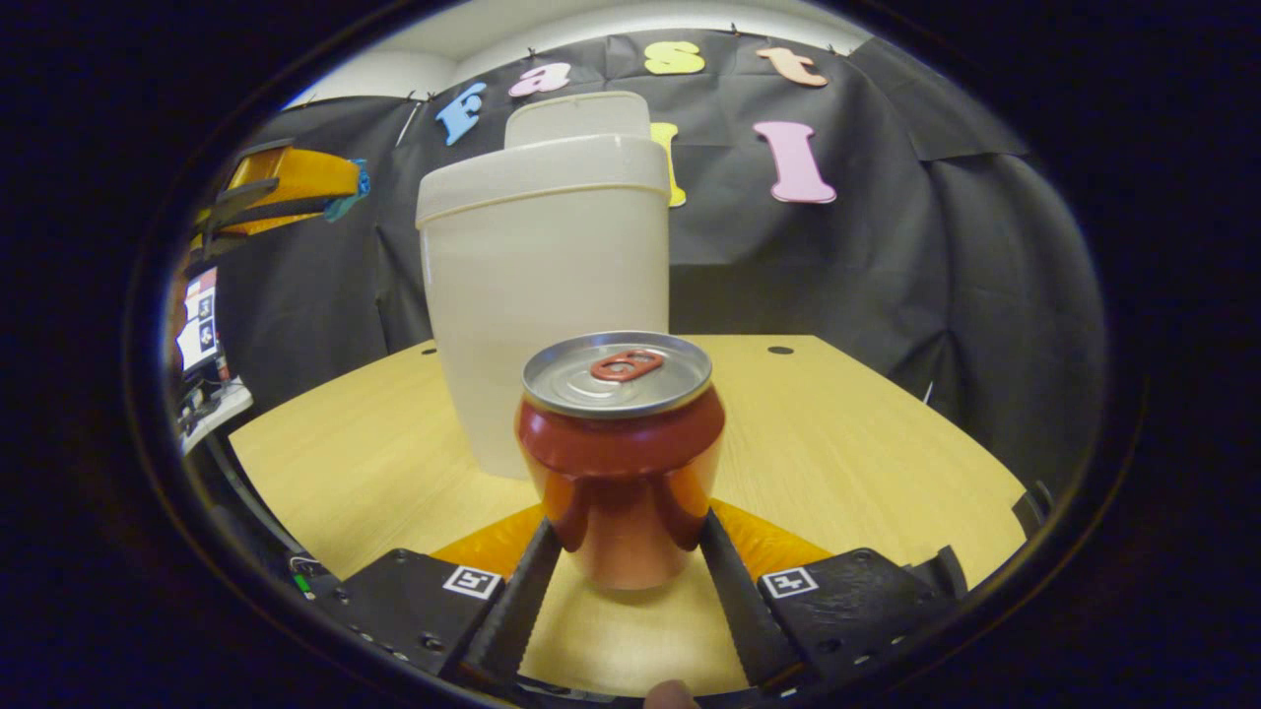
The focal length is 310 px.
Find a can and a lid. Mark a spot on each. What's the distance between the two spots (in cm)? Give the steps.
Can: pixel (619, 415), depth ≈ 7.2 cm
Lid: pixel (606, 375), depth ≈ 8.4 cm
Offset across the image ≈ 1.1 cm
Depth offset = 8.4 - 7.2 = 1.2 cm
Total distance = √(offset across the image² + depth offset²) = √(1.1² + 1.2²) = 1.6 cm
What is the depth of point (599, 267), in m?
0.193
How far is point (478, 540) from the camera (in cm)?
9.1
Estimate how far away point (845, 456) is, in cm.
25.2
